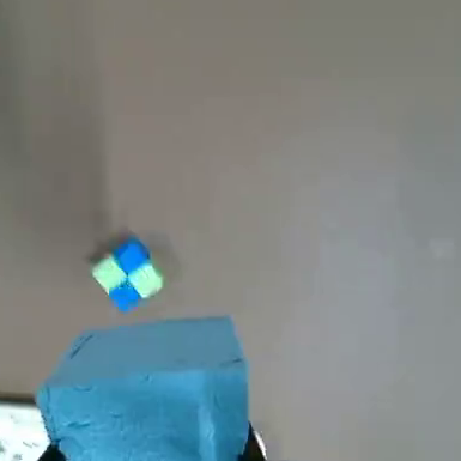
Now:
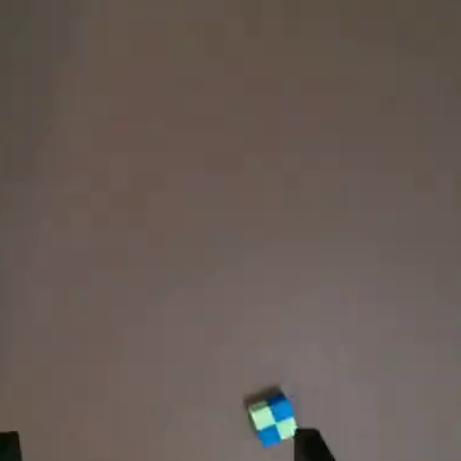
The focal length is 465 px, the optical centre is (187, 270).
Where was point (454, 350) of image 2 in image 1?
[367, 111]
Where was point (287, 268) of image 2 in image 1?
[83, 55]
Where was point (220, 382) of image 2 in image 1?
[48, 241]
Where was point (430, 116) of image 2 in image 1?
out of view
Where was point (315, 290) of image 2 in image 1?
[132, 76]
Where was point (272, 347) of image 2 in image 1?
[99, 176]
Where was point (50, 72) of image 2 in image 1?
out of view
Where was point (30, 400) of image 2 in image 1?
out of view
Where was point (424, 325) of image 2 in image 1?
[310, 84]
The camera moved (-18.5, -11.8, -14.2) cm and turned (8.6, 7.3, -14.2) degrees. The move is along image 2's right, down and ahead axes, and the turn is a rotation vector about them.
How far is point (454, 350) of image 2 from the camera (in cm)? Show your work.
Same point in image 1: (367, 111)
Lens distortion: small
With the camera's turn undone = (367, 111) rotated by (-8.6, -7.3, 14.2) degrees = (320, 228)
Disparity in x = 320 - 454 = -134 px
Pixels from centre = 320 - 187 = 133 px
Depth = (focal length · move right - pixels from centre · move ahead) / disparity = (465 · (-18.5) - 133 · (-14.2)) / (-134) = (-8602.5 - (-1888.6)) / (-134) = -6713.9 / (-134) = 50.1 cm
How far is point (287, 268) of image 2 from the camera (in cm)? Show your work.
Same point in image 1: (83, 55)
Lens distortion: small
With the camera's turn undone = (83, 55) rotated by (-8.6, -7.3, 14.2) degrees = (74, 104)
Disparity in x = 74 - 287 = -213 px
Pixels from centre = 74 - 187 = -113 px
Depth = (focal length · move right - pixels from centre · move ahead) / disparity = (465 · (-18.5) - (-113) · (-14.2)) / (-213) = (-8602.5 - 1604.6) / (-213) = -10207.1 / (-213) = 47.9 cm
